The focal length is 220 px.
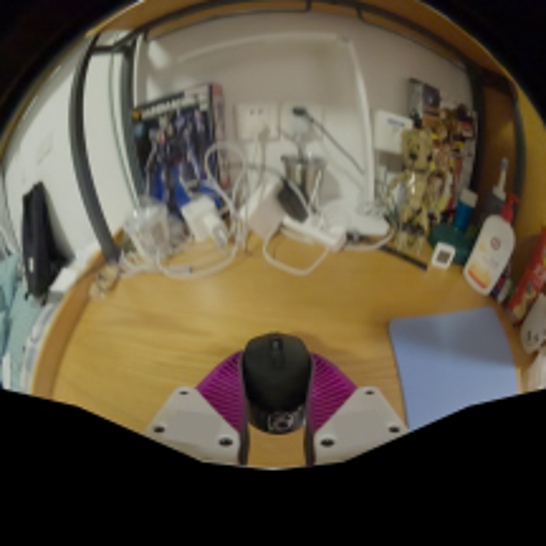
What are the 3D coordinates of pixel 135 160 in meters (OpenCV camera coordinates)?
(-0.318, -0.257, 0.384)

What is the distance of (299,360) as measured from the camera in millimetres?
128

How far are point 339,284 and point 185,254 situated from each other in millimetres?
279

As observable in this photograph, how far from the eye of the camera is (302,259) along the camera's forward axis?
0.367 metres

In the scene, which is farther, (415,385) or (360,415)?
(415,385)

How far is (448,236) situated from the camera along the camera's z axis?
1.165 ft

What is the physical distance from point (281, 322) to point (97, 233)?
0.385 metres

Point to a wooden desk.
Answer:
(180, 329)

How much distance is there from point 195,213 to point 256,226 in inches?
4.78

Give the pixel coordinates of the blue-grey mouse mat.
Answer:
(461, 372)

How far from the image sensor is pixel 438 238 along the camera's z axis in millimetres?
352

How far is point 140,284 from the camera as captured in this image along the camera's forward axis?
1.112 feet

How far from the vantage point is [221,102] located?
1.116 feet

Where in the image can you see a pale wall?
[294, 64]

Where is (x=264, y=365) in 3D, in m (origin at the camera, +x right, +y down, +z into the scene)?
(-0.005, 0.055, 0.123)

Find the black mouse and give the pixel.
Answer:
(276,377)

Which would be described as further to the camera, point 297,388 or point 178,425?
point 297,388

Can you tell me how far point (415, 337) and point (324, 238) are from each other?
8.35 inches

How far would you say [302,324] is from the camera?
0.272 metres

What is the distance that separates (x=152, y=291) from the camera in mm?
324

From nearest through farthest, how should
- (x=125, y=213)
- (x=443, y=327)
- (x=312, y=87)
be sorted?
1. (x=443, y=327)
2. (x=312, y=87)
3. (x=125, y=213)
